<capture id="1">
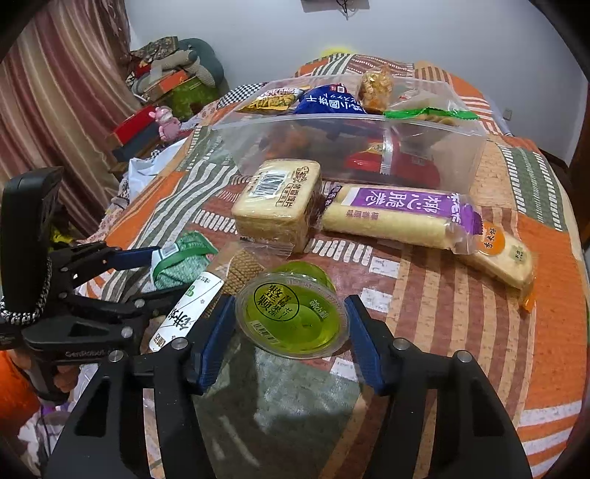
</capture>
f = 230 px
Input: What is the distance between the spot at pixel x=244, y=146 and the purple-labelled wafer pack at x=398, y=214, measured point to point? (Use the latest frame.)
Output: 16.1 cm
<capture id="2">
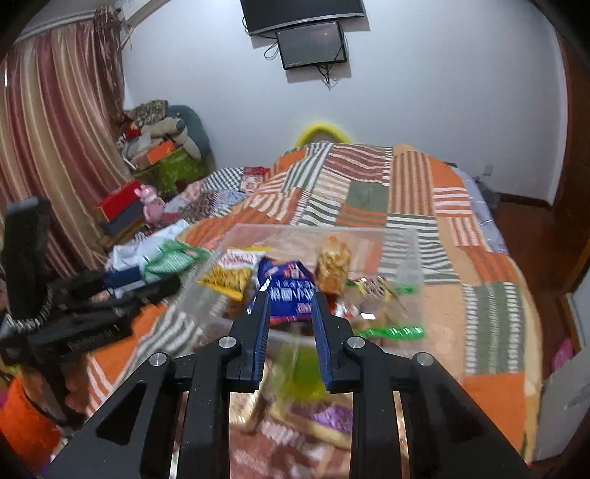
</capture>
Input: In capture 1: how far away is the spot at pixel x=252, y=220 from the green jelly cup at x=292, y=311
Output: 7.6 cm
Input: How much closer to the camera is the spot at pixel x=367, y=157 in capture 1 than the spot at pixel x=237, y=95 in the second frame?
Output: 114.1 cm
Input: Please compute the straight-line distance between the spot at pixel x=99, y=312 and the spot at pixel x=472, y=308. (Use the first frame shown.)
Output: 23.1 cm
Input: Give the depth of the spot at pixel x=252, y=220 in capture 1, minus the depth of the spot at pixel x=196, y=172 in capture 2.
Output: -142.0 cm
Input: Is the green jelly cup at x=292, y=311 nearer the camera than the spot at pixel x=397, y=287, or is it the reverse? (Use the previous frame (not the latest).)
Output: the green jelly cup at x=292, y=311
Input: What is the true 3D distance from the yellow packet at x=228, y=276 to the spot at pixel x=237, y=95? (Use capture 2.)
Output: 154.1 cm
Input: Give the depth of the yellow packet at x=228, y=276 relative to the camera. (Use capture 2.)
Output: 25.1 cm
